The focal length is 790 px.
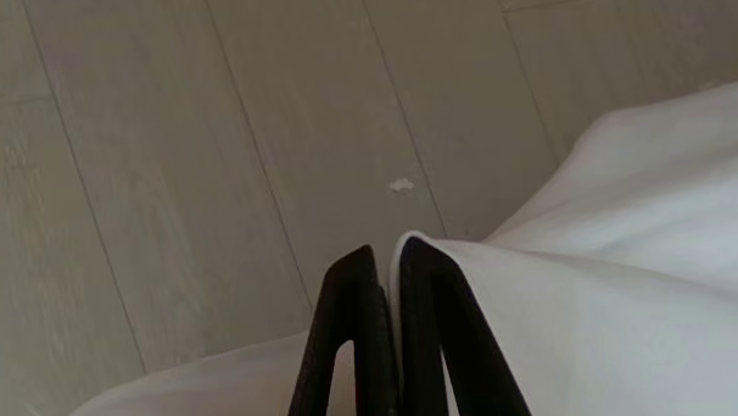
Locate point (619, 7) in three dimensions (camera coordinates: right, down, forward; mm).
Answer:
(348, -276, 1177)

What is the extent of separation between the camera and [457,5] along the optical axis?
41.91 inches

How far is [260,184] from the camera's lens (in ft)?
2.93

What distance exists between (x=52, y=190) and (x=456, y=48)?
52.9 centimetres

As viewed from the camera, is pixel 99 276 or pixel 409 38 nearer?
pixel 99 276

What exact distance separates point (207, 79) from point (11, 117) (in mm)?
214

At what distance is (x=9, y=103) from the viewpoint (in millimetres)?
813

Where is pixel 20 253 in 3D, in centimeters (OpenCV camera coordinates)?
(-35.2, 4.5, 77.8)

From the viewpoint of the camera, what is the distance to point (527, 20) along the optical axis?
110.4 cm

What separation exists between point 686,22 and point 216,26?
70.5 cm

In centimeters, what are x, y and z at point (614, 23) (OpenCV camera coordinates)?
(33.9, -25.2, 116.5)

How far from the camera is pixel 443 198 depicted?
38.59 inches

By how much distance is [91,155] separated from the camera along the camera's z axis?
831 millimetres

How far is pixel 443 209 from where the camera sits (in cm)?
97.6

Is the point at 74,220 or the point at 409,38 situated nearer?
the point at 74,220

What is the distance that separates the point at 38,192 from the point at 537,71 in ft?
2.13

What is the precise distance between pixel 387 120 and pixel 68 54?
370mm

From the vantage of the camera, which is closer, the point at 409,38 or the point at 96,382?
the point at 96,382

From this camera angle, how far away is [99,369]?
0.78 m

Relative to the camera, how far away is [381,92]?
987 mm

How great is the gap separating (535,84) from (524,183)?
0.14 metres
